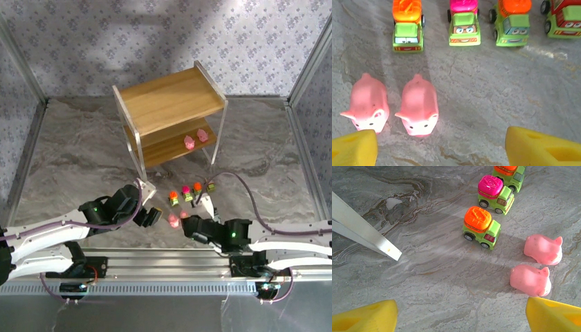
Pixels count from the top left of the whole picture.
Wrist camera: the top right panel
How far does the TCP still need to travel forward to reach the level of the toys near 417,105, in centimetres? 5.2 centimetres from the fingertips.
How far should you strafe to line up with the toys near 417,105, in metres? Should be 0.018 metres to the left.
